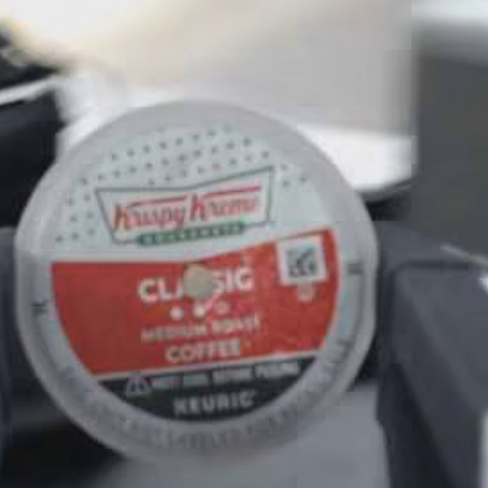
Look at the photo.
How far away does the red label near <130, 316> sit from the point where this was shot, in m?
0.116 metres
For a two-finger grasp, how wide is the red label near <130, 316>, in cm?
1.1 centimetres
